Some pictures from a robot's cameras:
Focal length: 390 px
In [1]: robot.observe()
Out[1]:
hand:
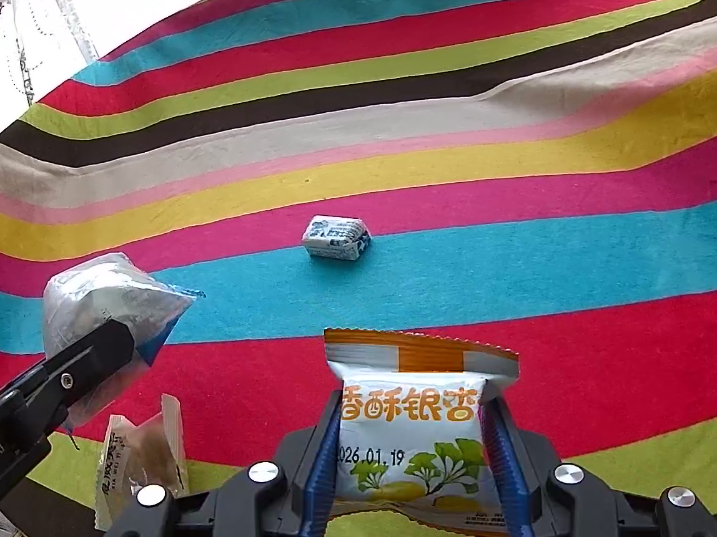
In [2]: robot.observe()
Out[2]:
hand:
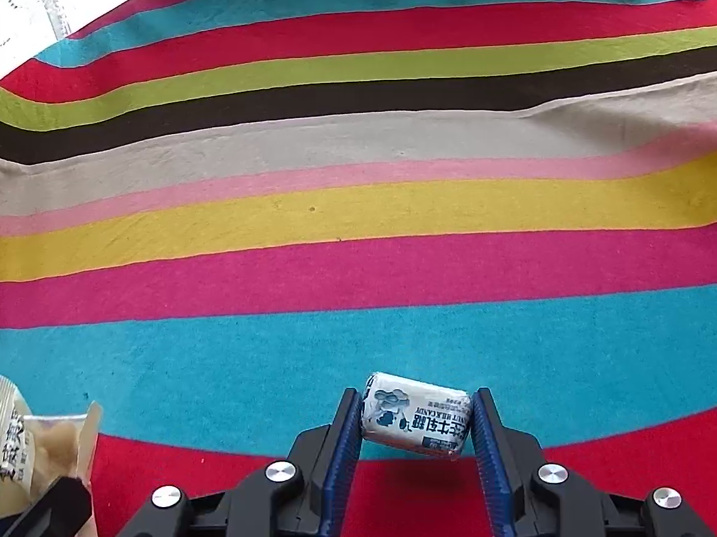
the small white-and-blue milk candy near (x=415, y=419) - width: 21 mm
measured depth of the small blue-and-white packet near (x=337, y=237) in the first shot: 202 mm
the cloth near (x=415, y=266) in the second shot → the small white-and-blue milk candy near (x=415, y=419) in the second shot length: 85 mm
